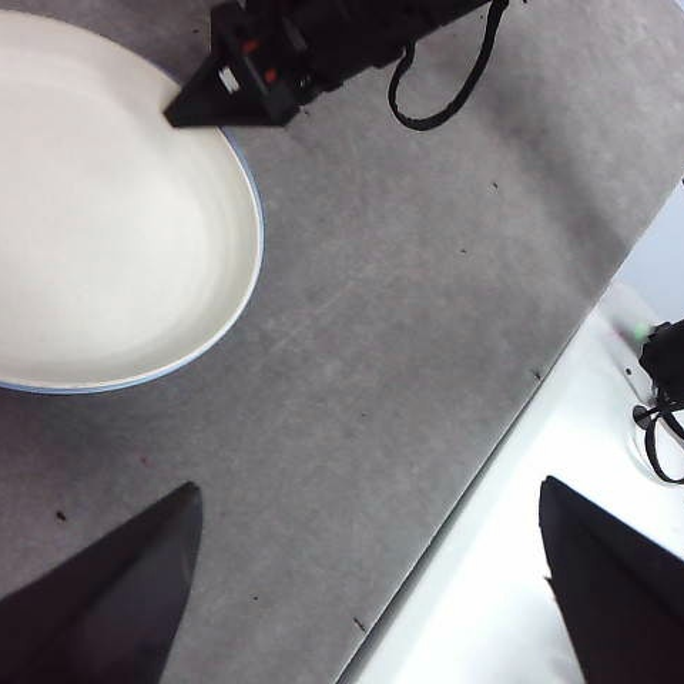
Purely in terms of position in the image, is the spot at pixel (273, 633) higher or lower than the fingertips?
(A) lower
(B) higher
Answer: A
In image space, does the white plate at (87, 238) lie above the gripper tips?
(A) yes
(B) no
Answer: A
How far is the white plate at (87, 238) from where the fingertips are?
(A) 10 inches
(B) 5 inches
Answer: A
